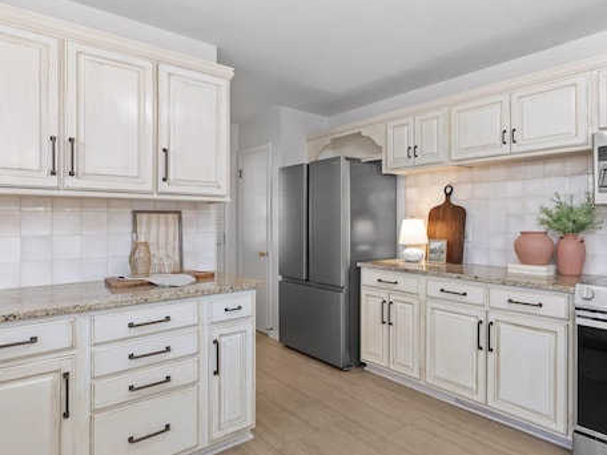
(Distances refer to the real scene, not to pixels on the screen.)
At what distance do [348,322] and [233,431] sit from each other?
4.76 feet

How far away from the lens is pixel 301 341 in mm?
3818

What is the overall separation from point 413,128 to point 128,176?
219cm

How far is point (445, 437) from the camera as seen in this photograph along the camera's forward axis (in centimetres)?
239

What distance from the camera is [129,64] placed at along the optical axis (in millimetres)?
2190

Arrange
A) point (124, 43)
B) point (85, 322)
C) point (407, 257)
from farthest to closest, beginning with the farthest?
point (407, 257) → point (124, 43) → point (85, 322)

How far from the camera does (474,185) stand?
3211 mm

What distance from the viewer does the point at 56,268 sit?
227 centimetres

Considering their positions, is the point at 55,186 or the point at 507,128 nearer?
the point at 55,186

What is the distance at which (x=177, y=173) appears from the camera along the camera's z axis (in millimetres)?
2376

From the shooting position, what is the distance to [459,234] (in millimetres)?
3233

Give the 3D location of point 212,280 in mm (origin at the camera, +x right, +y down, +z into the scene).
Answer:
(-548, 316, 2449)

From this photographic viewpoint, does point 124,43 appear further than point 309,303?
No

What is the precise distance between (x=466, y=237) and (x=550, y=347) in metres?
1.22

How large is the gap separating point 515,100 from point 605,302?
4.57ft

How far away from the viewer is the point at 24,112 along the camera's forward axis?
1.92 metres

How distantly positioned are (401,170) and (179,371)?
2.35 metres

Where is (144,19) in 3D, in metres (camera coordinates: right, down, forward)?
(-0.98, -1.30, 2.48)

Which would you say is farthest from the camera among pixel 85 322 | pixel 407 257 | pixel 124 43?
pixel 407 257

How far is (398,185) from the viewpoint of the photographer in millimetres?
3771

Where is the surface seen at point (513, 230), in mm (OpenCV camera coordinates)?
(1602, 24, 2975)

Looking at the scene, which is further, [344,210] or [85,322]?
[344,210]

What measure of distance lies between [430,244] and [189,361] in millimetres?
2127
